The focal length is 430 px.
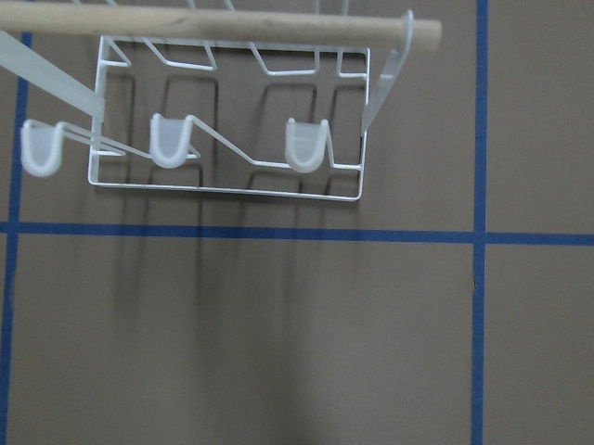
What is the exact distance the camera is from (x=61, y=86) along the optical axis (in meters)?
0.301

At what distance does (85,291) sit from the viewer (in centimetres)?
36.6

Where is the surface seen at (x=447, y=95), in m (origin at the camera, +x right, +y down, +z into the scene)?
(0.128, -0.107, 0.368)

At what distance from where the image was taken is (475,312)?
360 millimetres

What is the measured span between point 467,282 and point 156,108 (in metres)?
0.303

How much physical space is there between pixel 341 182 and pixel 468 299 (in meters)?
0.146

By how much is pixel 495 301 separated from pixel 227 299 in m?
0.225

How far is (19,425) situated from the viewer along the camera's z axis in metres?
0.362

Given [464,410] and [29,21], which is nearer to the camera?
[29,21]

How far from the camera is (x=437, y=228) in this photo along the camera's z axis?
363mm

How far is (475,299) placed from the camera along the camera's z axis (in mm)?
360

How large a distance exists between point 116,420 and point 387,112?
13.70 inches

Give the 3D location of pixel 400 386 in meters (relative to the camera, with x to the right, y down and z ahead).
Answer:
(0.085, 0.138, 0.358)

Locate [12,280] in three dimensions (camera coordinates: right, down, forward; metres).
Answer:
(-0.245, 0.051, 0.367)

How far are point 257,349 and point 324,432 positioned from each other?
8.9 cm

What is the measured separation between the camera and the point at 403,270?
14.25 inches

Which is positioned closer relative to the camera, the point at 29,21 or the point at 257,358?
the point at 29,21

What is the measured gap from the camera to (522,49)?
368 mm

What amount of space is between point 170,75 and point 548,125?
32.7 centimetres

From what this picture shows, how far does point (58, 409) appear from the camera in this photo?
362 millimetres
